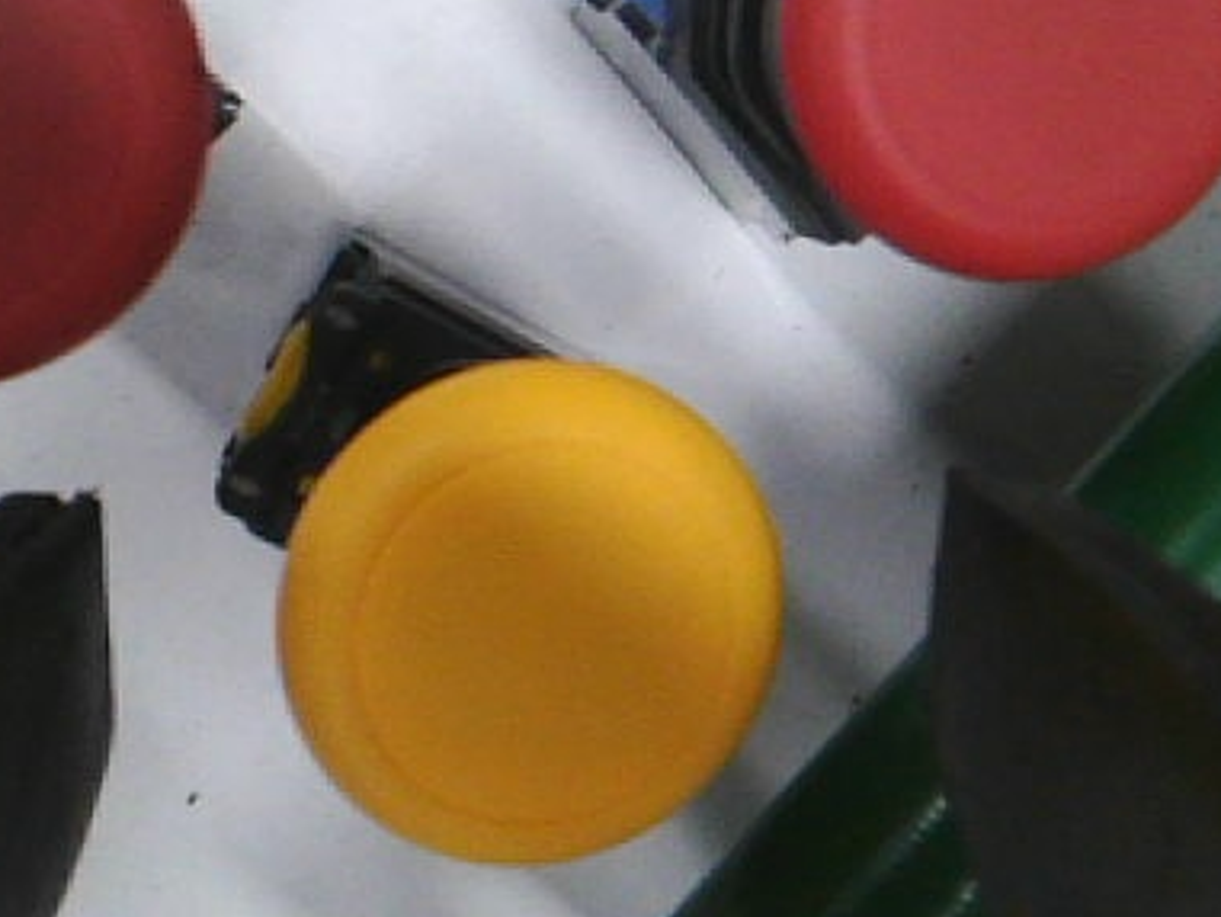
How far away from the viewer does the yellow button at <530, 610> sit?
Along the camera's viewing axis, the yellow button at <530, 610> is 0.114 meters out.
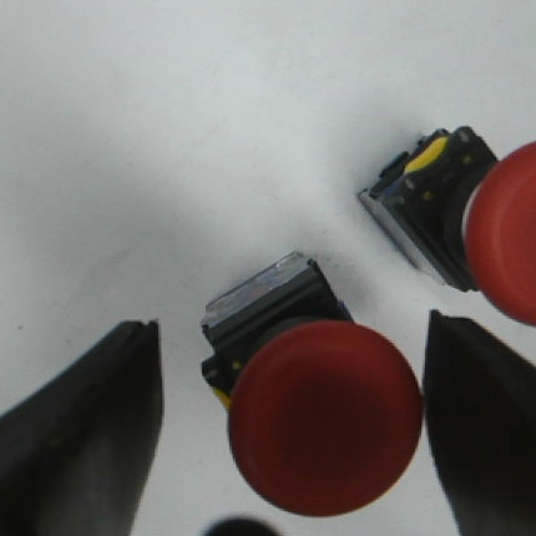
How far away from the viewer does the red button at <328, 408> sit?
Along the camera's viewing axis, the red button at <328, 408> is 0.116 meters out.
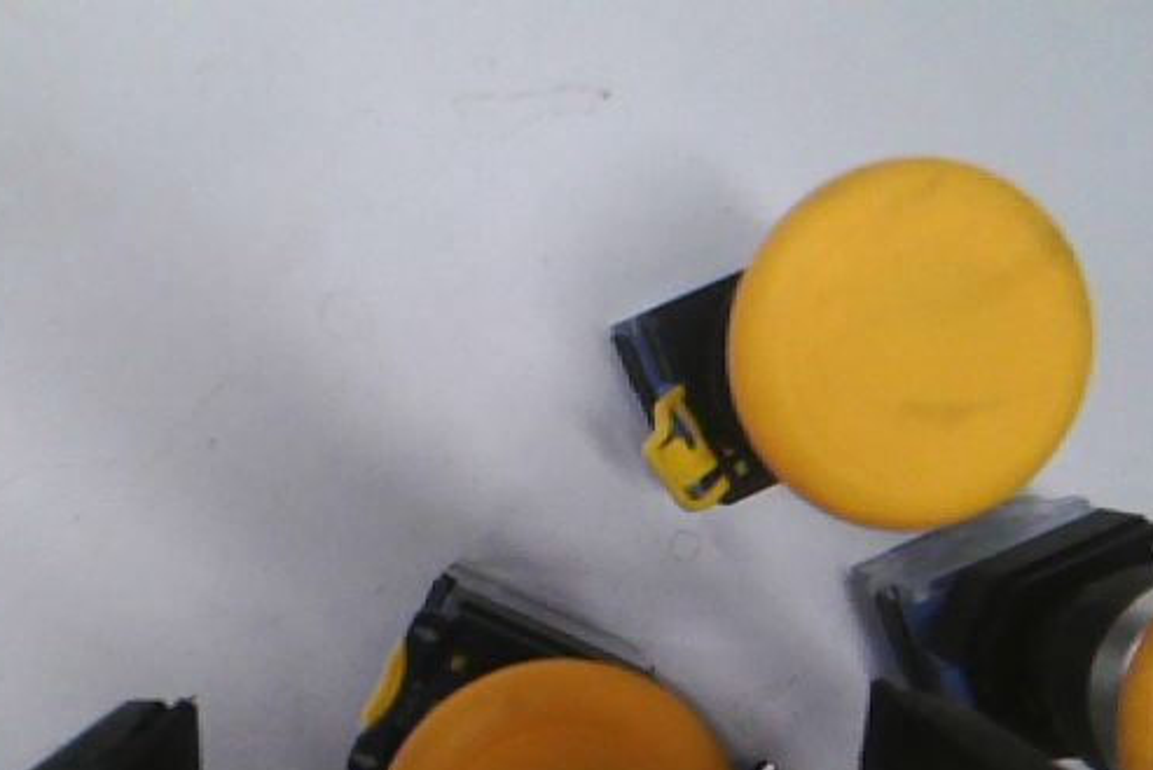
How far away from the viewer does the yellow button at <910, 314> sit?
Along the camera's viewing axis, the yellow button at <910, 314> is 0.117 meters out.
